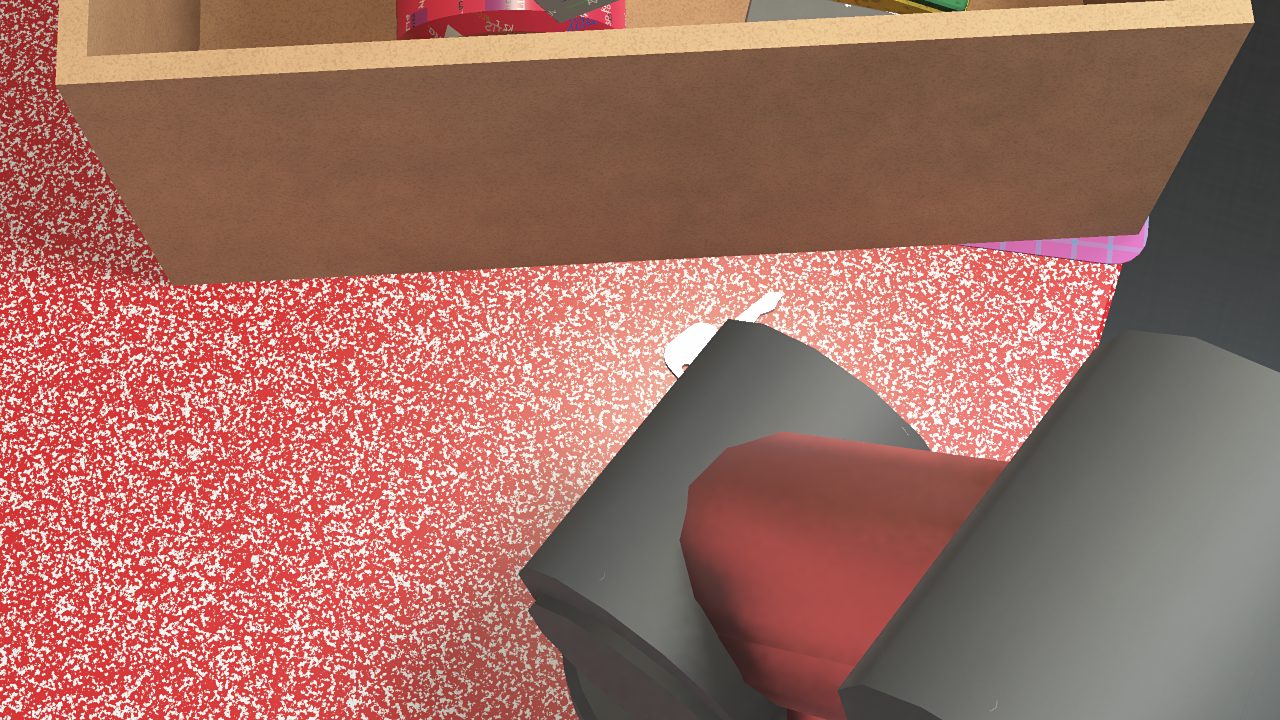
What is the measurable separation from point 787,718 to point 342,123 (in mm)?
245

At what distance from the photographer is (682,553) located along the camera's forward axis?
60.1 cm

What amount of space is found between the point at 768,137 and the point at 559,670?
21.0 cm

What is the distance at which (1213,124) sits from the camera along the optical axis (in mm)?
1741

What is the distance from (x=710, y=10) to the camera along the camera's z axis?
2.812 ft

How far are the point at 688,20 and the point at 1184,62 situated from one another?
23.4cm

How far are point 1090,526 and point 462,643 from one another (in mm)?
384

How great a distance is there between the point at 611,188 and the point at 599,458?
0.11 metres

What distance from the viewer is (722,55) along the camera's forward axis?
667 millimetres

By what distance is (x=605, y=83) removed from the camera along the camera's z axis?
68.0 centimetres

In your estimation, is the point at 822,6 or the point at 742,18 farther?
the point at 742,18

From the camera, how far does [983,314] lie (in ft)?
2.67

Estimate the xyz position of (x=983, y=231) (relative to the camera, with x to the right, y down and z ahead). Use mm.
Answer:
(133, -50, 814)

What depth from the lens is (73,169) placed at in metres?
0.84

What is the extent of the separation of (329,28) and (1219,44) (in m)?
0.36

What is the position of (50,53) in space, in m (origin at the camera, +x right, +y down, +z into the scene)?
(-0.241, -0.125, 0.857)

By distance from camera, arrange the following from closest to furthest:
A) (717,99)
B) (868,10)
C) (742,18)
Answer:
(717,99) < (868,10) < (742,18)

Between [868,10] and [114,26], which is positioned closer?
[114,26]

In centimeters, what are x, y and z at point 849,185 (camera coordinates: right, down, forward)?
(7.7, -6.4, 76.6)

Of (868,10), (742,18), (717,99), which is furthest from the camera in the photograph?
(742,18)

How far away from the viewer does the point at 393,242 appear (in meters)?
0.79

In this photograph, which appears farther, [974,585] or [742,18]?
[742,18]

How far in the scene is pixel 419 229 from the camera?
2.567 ft
